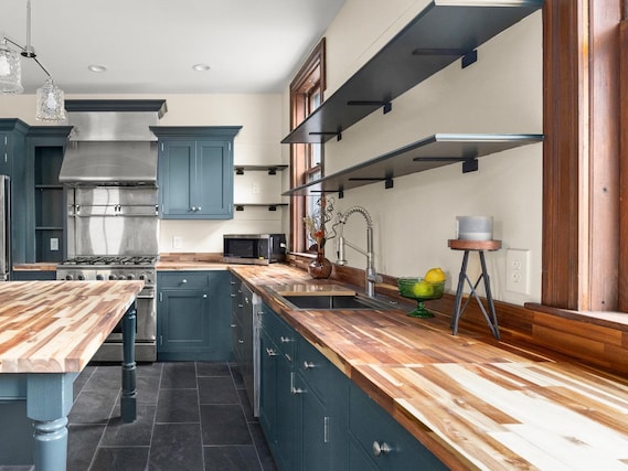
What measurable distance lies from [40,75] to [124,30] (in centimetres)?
155

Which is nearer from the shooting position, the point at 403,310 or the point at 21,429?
the point at 403,310

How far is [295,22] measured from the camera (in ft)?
11.6

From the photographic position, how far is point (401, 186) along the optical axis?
2478 millimetres

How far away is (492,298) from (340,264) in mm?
1395

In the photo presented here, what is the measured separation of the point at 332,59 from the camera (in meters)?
3.57

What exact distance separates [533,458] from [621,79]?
1.08 metres

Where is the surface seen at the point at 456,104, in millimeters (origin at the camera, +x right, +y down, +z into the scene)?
(565, -521, 1952)

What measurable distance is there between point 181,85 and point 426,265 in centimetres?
376

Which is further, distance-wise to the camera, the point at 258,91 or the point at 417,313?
the point at 258,91

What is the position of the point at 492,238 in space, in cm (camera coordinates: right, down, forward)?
(61, 1, 167)

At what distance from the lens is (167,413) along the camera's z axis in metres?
3.33

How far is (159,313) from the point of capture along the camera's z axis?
15.3 feet

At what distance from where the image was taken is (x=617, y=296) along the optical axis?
1.32m

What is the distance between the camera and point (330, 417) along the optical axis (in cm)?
151

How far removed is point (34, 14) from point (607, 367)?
12.6 ft

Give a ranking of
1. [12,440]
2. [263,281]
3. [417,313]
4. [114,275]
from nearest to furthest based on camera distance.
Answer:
[417,313]
[12,440]
[263,281]
[114,275]

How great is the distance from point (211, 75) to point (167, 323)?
7.78ft

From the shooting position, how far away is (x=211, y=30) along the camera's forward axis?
3.65m

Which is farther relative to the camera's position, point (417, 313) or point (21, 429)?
point (21, 429)

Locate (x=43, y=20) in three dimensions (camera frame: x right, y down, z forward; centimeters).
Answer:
(-187, -149, 348)

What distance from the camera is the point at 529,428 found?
0.81m

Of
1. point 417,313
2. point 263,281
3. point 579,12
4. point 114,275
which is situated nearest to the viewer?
point 579,12
